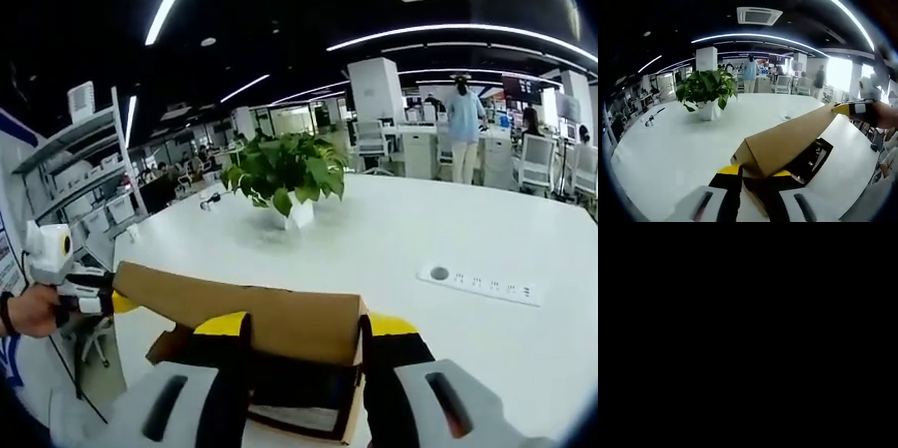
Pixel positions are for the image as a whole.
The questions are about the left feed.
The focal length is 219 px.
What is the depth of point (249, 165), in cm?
53.8
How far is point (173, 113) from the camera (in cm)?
473.3
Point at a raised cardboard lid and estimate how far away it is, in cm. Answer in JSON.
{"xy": [295, 325], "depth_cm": 10.5}
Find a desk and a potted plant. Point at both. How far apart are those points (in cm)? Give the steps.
Desk: at (408, 233), depth ≈ 52.6 cm
Potted plant: at (283, 178), depth ≈ 57.0 cm
Difference in the image plane ≈ 36.0 cm
Depth difference = 57.0 − 52.6 = 4.4 cm
Total distance = √(difference in the image plane² + depth difference²) = √(36.0² + 4.4²) = 36.3 cm
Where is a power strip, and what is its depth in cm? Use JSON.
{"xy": [479, 283], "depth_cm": 31.1}
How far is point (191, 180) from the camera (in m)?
4.92
